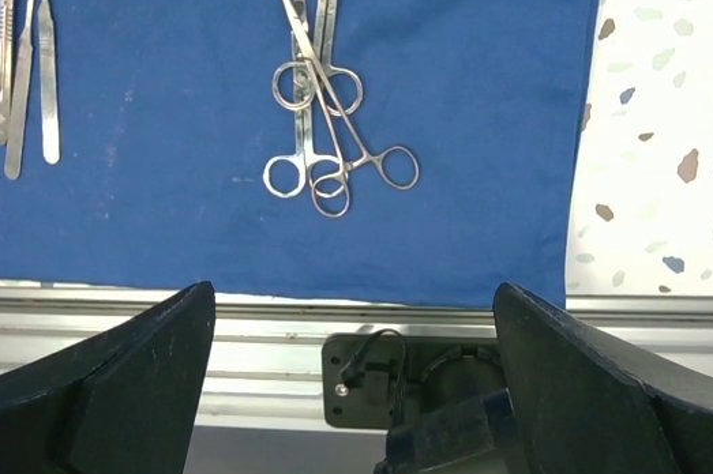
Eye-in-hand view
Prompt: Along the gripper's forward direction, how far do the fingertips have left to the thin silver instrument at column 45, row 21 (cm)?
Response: Around 23.1 cm to go.

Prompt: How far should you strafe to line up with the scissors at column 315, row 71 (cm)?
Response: Something like 2.5 cm left.

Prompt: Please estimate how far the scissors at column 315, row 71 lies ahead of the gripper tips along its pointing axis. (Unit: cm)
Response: About 20.0 cm along the axis.

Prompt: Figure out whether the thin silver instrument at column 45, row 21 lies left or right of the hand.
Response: Looks like left.

